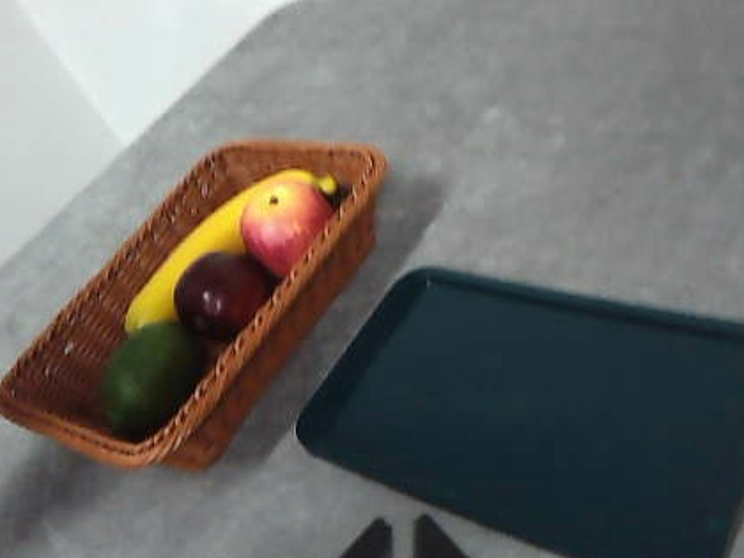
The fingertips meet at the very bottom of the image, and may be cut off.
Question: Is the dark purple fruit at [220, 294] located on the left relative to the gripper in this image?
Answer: yes

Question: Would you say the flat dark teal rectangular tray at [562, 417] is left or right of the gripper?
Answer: right

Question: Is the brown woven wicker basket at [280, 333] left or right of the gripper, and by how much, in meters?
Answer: 0.080 meters to the left

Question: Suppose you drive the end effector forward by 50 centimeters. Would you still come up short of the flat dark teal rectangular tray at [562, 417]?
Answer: no

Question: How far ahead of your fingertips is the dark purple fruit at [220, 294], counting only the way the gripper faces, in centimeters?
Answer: approx. 42.0 centimeters

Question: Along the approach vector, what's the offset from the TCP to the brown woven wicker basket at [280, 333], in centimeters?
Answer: approx. 40.6 centimeters

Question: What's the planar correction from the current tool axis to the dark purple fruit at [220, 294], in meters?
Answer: 0.122 meters to the left, 0.089 meters down

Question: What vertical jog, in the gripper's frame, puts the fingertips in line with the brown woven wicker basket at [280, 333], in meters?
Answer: 0.112 meters down

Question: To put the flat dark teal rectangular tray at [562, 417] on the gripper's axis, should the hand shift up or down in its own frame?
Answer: down

